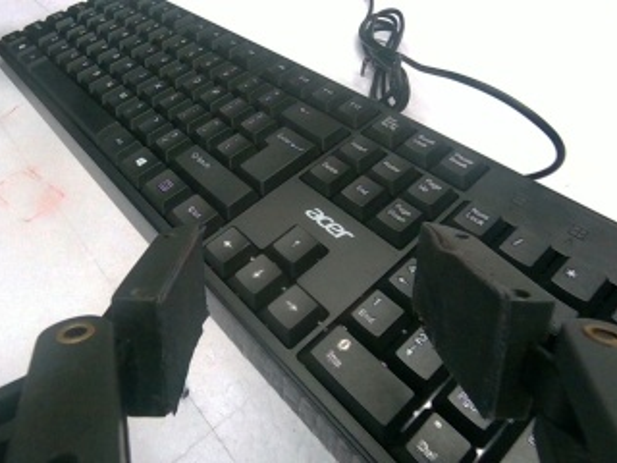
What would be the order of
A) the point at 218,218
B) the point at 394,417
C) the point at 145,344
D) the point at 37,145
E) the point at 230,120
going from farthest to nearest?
the point at 37,145, the point at 230,120, the point at 218,218, the point at 394,417, the point at 145,344

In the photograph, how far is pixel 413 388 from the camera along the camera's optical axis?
13.2 centimetres

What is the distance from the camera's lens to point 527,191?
178 millimetres

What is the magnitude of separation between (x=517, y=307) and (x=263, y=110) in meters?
0.179

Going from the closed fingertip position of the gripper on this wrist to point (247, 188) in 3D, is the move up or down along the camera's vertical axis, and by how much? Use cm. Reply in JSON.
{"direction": "up", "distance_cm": 2.5}

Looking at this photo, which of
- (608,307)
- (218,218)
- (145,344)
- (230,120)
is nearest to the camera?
(145,344)

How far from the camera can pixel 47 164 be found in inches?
9.15

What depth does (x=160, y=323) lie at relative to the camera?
0.068 meters

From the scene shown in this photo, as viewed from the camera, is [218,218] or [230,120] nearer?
[218,218]

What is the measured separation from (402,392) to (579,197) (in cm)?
13.8

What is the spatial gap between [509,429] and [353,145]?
125 mm

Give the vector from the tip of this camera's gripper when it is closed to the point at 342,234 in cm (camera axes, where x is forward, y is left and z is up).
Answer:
(5.7, -1.4, 0.5)

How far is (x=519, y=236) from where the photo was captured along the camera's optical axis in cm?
16.0

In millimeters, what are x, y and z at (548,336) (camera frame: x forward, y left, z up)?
(72, -39, -17)

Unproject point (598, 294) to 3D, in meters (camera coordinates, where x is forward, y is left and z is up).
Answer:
(0.146, -0.095, -0.021)

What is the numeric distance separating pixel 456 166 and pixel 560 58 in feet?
0.529

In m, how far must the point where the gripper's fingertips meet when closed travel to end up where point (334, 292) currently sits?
0.045

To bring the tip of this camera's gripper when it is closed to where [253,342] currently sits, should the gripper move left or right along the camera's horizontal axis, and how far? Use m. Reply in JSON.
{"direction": "left", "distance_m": 0.019}

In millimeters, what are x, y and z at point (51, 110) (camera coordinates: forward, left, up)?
(244, 158, 74)

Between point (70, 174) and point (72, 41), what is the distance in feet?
0.433

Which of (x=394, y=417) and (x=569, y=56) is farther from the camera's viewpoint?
(x=569, y=56)

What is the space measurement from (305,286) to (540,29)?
10.76 inches

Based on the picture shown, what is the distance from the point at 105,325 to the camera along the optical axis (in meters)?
0.065

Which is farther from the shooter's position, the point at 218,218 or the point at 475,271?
the point at 218,218

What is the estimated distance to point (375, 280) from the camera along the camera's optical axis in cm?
15.6

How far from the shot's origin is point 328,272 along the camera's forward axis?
15.9 centimetres

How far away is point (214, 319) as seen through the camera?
16.4 cm
